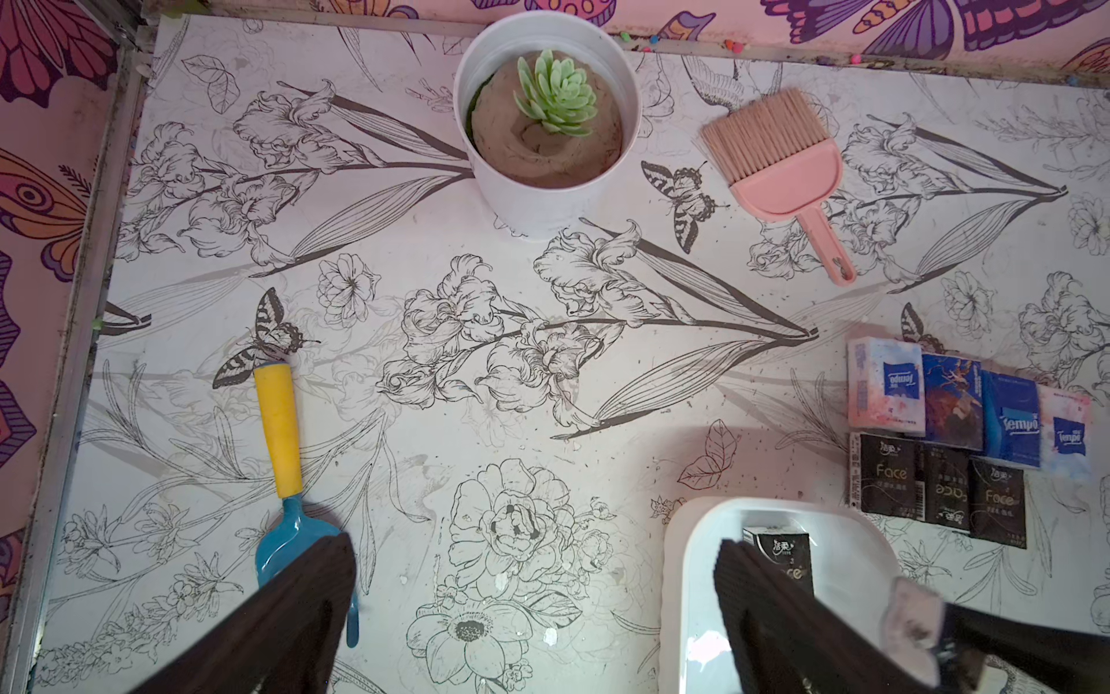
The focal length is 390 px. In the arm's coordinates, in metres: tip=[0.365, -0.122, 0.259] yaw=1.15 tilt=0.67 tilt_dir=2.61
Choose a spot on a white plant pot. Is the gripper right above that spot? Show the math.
White plant pot: at (544, 120)
Spot straight below the gripper: (516, 462)
Offset right in the picture ≈ 0.014 m
Offset up in the picture ≈ 0.218 m
Picture right, in the arm's axes = (cos(yaw), sin(yaw)) = (cos(1.15), sin(1.15)) = (0.408, 0.913)
Picture up, in the arm's axes = (-sin(yaw), cos(yaw)) = (-0.913, 0.408)
Move = offset right × picture right + offset up × picture up = 0.014 × (0.408, 0.913) + 0.218 × (-0.913, 0.408) = (-0.193, 0.102) m
Goal = tip + move = (0.365, -0.122) + (-0.193, 0.102) = (0.172, -0.020) m
Length of the move = √((-0.193)² + 0.102²) = 0.218 m
Lined up (within 0.02 m)? 0.218 ≥ 0.02, so no
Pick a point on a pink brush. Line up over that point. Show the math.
Pink brush: at (776, 162)
Spot straight below the gripper: (516, 462)
Offset right in the picture ≈ 0.259 m
Offset up in the picture ≈ 0.270 m
Picture right, in the arm's axes = (cos(yaw), sin(yaw)) = (cos(1.15), sin(1.15)) = (0.408, 0.913)
Picture up, in the arm's axes = (-sin(yaw), cos(yaw)) = (-0.913, 0.408)
Move = offset right × picture right + offset up × picture up = 0.259 × (0.408, 0.913) + 0.270 × (-0.913, 0.408) = (-0.141, 0.347) m
Goal = tip + move = (0.365, -0.122) + (-0.141, 0.347) = (0.224, 0.225) m
Length of the move = √((-0.141)² + 0.347²) = 0.375 m
Already lined up (within 0.02 m)? 0.375 ≥ 0.02, so no
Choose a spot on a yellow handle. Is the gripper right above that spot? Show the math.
Yellow handle: at (279, 432)
Spot straight below the gripper: (516, 462)
Offset right in the picture ≈ -0.190 m
Offset up in the picture ≈ 0.026 m
Picture right, in the arm's axes = (cos(yaw), sin(yaw)) = (cos(1.15), sin(1.15)) = (0.408, 0.913)
Picture up, in the arm's axes = (-sin(yaw), cos(yaw)) = (-0.913, 0.408)
Move = offset right × picture right + offset up × picture up = -0.190 × (0.408, 0.913) + 0.026 × (-0.913, 0.408) = (-0.101, -0.163) m
Goal = tip + move = (0.365, -0.122) + (-0.101, -0.163) = (0.264, -0.285) m
Length of the move = √((-0.101)² + (-0.163)²) = 0.192 m
Lined up (within 0.02 m)? 0.192 ≥ 0.02, so no
